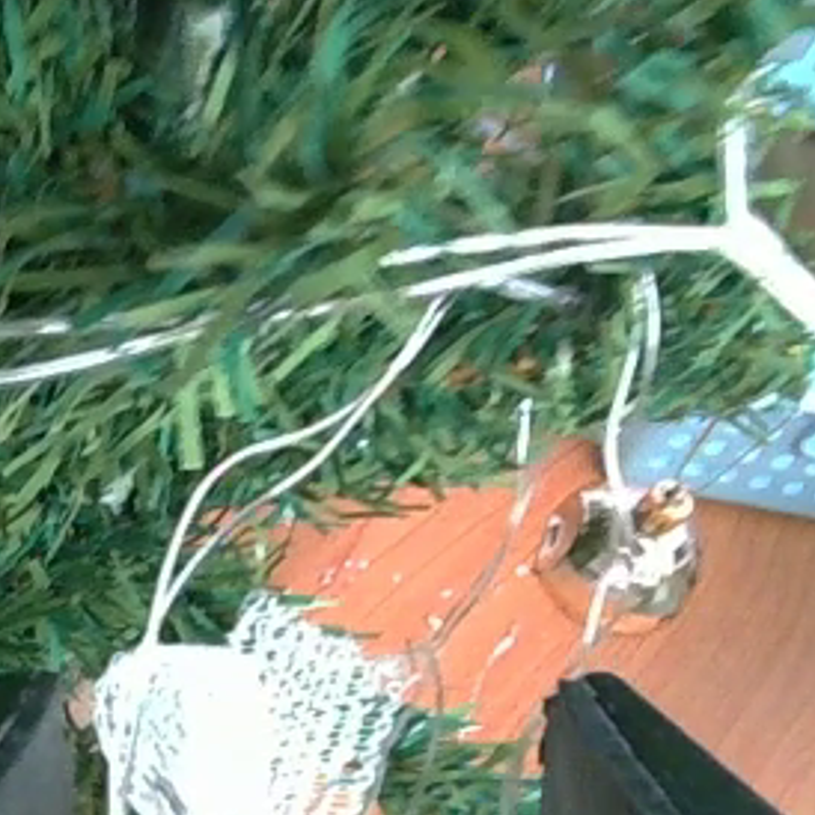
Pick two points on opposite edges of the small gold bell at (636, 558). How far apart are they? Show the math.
True size ≈ 3.8 cm
Opposite edges: (536, 567), (697, 553)
Size in the image = √((697 − 536)² + (567 − 553)²) = 162 px
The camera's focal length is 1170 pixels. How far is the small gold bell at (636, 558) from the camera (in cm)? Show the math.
Depth = focal length × true size / size in the image = 1170 × 3.8 / 162 = 27.4 cm
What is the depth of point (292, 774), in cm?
18.4
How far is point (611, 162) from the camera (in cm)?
11.9
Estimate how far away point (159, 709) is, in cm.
16.4
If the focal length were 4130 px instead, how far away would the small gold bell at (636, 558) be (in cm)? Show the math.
Depth = focal length × true size / size in the image = 4130 × 3.8 / 162 = 96.9 cm
